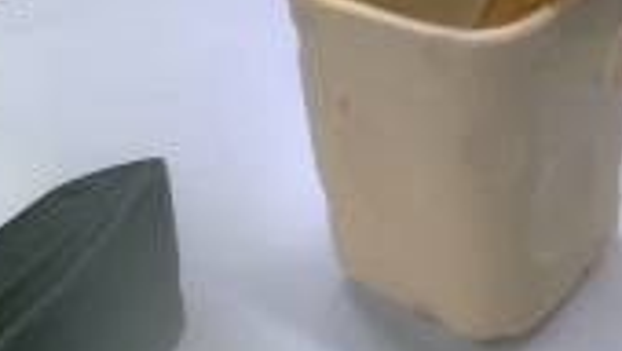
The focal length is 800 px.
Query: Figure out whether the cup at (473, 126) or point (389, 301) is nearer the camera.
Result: cup at (473, 126)
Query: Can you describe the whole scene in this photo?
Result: A cream-coloured, cup-like container with rounded square sides stands on a pale, plain surface. A dark grey gripper finger reaches in from the lower left, and the picture is slightly blurry.
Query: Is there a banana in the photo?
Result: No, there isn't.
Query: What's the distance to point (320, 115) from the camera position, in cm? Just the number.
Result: 23.7
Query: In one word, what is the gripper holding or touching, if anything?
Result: Nothing
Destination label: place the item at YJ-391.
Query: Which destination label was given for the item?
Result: The item should go to YJ-391.
